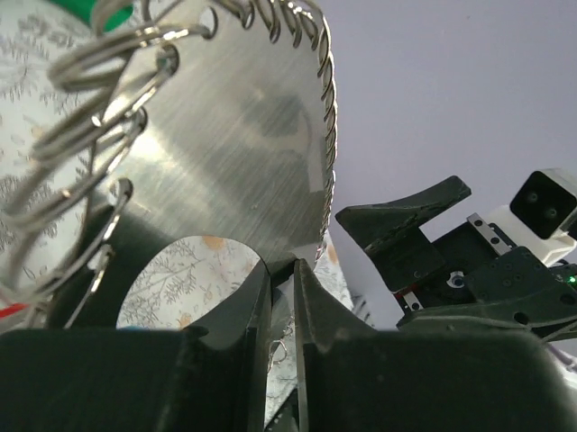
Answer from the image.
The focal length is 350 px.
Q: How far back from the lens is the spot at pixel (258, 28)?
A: 0.092 m
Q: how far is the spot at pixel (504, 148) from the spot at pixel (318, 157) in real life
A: 0.659 m
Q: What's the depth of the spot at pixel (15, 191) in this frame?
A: 0.247 m
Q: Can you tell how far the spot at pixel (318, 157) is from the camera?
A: 0.132 m
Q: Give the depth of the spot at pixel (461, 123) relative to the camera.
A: 0.674 m
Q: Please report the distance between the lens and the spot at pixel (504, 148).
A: 0.651 m
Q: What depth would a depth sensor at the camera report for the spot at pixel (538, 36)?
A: 0.602 m
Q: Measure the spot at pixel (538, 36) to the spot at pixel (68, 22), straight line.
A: 0.709 m
